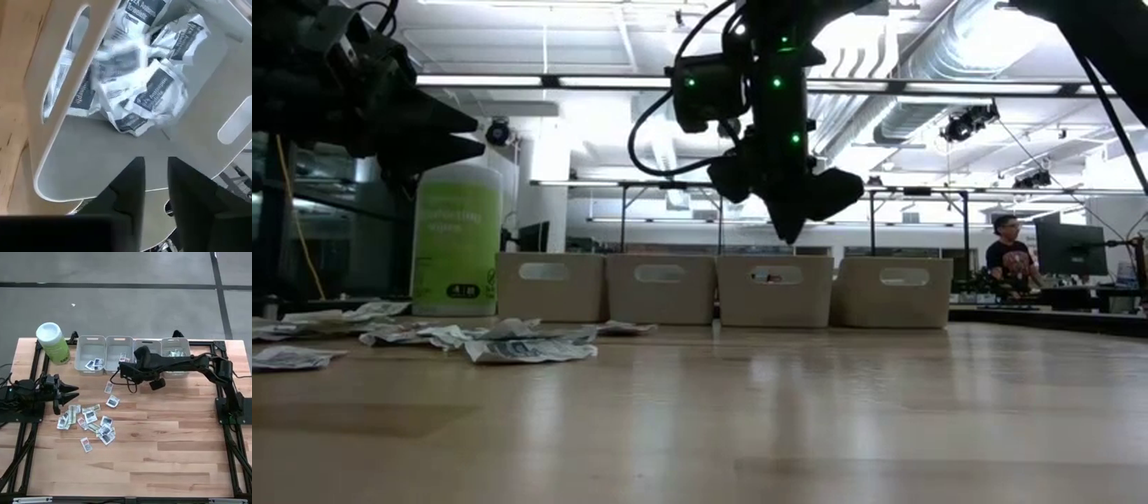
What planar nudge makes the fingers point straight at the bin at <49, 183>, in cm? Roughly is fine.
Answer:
Left 6 cm, down 2 cm
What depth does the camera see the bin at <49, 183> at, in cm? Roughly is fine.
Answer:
About 13 cm
